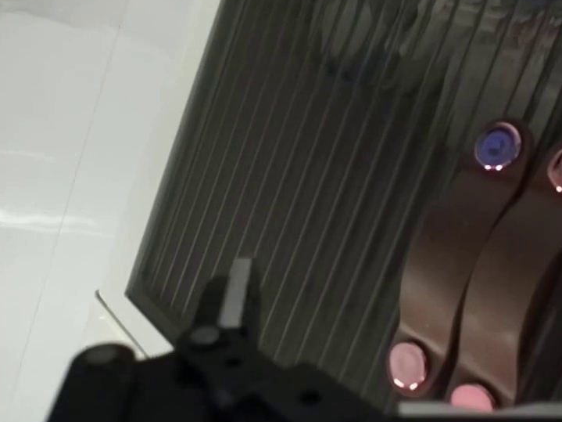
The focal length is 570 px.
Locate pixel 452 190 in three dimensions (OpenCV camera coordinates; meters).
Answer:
(0.053, -0.006, 0.175)

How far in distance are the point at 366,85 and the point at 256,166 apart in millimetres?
67

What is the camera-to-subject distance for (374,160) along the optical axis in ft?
0.69

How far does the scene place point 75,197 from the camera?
113.3cm

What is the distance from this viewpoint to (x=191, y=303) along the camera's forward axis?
0.28 m

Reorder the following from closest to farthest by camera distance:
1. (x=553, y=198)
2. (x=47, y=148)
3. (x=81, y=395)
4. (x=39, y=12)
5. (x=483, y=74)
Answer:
(x=81, y=395) → (x=553, y=198) → (x=483, y=74) → (x=47, y=148) → (x=39, y=12)

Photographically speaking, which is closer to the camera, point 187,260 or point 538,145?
point 538,145

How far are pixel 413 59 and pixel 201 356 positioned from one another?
0.14m

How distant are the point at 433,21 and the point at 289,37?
77 millimetres

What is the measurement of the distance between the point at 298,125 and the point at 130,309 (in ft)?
0.49

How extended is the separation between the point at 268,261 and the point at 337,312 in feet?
0.14

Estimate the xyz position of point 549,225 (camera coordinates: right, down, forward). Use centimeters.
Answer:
(7.0, 0.4, 14.7)

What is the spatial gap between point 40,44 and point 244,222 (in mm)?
1392

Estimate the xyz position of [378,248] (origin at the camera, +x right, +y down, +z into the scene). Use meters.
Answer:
(0.035, 0.013, 0.203)

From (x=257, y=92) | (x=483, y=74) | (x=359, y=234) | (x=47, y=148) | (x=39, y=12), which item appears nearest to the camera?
(x=483, y=74)

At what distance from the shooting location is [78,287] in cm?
105.8

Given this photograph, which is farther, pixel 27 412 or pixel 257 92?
pixel 27 412

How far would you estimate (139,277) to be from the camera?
32.0cm

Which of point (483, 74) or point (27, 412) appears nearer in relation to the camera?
point (483, 74)

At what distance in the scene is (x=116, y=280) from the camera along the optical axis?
13.20 inches

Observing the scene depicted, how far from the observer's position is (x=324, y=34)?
0.24 meters

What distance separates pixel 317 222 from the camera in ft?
0.75

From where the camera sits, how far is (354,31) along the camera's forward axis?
227 mm
